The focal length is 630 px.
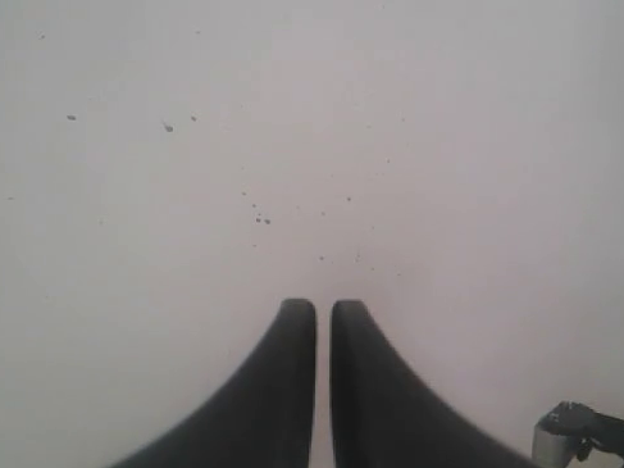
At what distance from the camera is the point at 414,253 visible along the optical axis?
64.6 cm

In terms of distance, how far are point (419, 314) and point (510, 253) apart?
11.6cm

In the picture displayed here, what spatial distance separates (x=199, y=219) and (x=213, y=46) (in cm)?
16.4

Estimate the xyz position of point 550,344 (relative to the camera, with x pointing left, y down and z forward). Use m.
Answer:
(-0.259, 0.119, 0.690)

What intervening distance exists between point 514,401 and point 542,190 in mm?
233

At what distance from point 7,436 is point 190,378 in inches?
6.91

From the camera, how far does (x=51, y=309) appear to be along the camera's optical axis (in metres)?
0.608

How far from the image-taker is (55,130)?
1.901 feet

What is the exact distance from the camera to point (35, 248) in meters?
0.595

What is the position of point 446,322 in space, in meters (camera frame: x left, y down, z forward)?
(-0.142, 0.093, 0.668)

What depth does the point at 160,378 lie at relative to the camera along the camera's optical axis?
2.089ft

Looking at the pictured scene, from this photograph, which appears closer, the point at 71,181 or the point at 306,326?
the point at 306,326

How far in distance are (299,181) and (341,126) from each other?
0.068 meters

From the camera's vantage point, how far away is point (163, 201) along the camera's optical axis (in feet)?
1.981

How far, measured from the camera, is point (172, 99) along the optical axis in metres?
0.589

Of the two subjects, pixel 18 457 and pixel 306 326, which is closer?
pixel 306 326

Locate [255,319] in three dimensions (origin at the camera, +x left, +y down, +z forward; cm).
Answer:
(5.6, 8.5, 63.3)

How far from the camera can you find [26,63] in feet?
1.854

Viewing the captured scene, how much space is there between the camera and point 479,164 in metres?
0.637

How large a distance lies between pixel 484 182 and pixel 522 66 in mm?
123
